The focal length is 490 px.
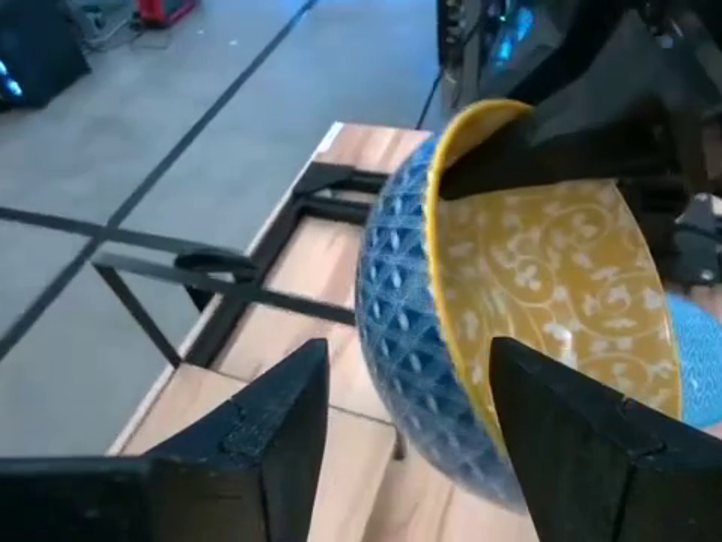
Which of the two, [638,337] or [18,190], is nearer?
[638,337]

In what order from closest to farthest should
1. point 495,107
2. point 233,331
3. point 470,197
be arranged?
point 495,107
point 470,197
point 233,331

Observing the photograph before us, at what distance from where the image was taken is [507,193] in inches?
7.08

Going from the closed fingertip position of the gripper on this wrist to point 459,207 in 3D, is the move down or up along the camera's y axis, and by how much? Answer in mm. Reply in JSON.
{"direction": "up", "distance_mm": 43}

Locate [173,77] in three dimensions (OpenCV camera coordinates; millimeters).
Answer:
(-1070, -1104, 2785)

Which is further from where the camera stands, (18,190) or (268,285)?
(18,190)

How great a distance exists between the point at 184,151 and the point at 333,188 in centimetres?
186.2

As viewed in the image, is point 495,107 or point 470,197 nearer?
point 495,107

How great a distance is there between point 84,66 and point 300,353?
3402 millimetres

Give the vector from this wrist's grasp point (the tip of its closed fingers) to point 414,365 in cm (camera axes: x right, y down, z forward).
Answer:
(0.1, 0.1, 0.3)

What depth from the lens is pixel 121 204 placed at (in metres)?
2.026

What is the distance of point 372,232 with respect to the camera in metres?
0.133

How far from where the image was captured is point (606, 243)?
0.177m

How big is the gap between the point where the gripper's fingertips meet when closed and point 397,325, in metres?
0.010

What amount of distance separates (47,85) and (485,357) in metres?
3.209

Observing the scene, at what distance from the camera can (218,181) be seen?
2.025 metres

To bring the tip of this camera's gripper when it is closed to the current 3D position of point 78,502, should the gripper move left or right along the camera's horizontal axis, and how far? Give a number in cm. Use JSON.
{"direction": "left", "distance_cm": 3.2}

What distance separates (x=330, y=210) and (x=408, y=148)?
0.512 feet

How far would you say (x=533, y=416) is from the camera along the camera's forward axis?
8.4cm

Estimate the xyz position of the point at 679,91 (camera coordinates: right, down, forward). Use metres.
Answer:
(0.080, -0.045, 0.121)

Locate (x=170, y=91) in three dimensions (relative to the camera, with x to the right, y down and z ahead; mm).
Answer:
(-1047, -989, 2683)

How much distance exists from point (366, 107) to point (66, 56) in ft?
5.865

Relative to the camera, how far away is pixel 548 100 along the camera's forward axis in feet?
0.486

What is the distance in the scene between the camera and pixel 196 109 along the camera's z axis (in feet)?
8.155

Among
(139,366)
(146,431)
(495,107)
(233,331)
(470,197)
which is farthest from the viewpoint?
(139,366)

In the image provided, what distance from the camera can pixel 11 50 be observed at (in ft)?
7.999

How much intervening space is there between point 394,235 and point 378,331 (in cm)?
2.5
